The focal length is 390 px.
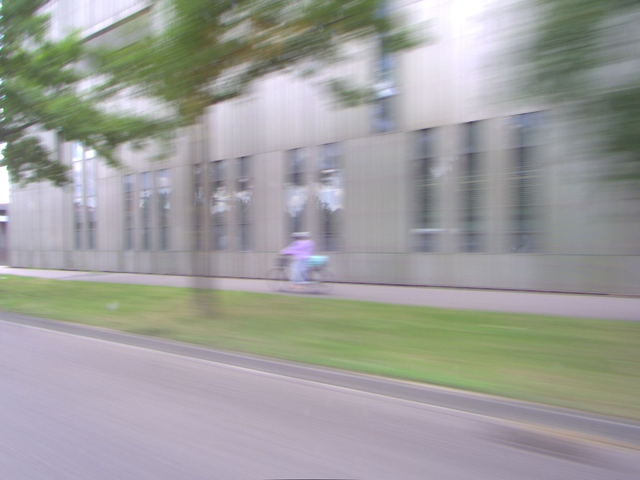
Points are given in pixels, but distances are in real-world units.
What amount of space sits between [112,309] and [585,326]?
30.4 ft

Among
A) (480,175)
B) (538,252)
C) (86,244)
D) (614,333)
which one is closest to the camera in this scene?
(614,333)

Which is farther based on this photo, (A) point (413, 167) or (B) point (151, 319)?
(A) point (413, 167)

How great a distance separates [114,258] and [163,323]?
15547 mm

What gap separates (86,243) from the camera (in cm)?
2152

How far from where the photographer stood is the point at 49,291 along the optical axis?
12.3 meters

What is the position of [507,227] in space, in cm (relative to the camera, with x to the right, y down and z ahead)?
(526, -34, 1119)

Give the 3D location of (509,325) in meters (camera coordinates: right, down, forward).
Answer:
(3.44, 1.49, 7.20)

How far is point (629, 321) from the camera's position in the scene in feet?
23.1

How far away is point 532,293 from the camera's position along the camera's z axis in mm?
10693

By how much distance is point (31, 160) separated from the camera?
51.3 feet

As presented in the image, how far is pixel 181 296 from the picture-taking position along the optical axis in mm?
10806

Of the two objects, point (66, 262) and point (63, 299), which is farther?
point (66, 262)

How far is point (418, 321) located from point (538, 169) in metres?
5.88

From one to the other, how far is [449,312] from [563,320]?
200cm

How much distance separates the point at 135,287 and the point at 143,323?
6.76 meters

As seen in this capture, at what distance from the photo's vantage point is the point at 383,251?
12.8 m

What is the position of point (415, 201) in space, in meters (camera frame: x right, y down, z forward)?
(3.01, -1.16, 12.48)

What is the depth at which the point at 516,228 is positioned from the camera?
1117 cm

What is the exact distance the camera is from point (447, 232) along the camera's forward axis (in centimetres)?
1183

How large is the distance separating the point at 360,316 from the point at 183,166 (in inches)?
500

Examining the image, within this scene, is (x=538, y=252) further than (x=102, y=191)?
No

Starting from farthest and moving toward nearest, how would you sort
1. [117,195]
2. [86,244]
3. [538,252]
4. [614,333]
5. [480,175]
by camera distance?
[86,244]
[117,195]
[480,175]
[538,252]
[614,333]
